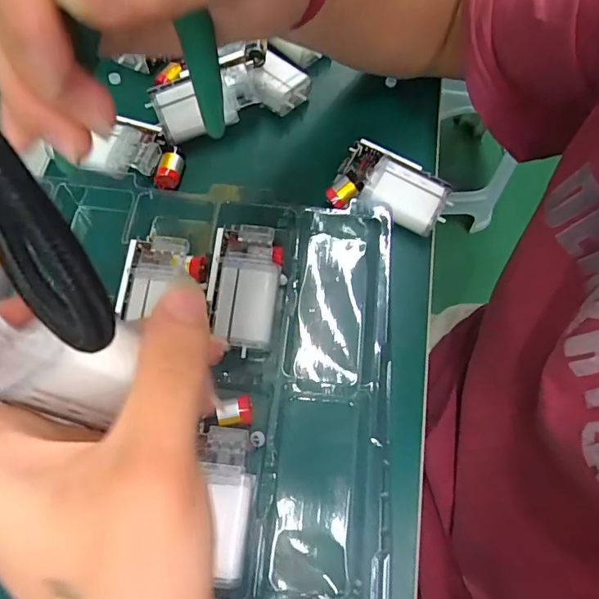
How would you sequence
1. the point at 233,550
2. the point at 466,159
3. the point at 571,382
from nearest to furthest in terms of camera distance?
the point at 233,550 < the point at 571,382 < the point at 466,159

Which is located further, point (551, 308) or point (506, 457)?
point (506, 457)

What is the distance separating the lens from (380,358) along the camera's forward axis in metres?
0.338

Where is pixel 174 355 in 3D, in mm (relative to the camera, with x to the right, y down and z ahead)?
(-36, 16, 136)

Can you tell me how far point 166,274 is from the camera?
0.298 meters

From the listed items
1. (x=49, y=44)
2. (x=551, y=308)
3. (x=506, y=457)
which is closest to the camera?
(x=49, y=44)

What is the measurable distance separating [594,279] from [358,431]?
6.87 inches

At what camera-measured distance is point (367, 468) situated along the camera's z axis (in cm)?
31.1

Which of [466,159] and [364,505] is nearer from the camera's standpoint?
[364,505]

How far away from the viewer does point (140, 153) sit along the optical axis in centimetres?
34.0

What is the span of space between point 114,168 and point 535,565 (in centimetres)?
38.2

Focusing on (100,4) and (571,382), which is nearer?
(100,4)

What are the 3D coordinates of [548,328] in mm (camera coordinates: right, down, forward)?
(170, 20, 324)

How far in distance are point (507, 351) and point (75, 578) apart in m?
0.337

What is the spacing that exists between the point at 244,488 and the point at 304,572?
0.198 ft

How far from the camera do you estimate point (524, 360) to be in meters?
0.351

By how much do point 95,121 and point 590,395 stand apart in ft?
0.943

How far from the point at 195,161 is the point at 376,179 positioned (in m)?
0.140

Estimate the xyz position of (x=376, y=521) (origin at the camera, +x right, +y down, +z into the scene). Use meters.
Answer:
(0.046, 0.135, 0.289)

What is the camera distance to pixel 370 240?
0.335 metres

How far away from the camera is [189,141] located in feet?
1.183

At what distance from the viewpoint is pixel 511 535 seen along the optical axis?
32.7 centimetres

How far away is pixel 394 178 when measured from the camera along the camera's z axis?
333 mm
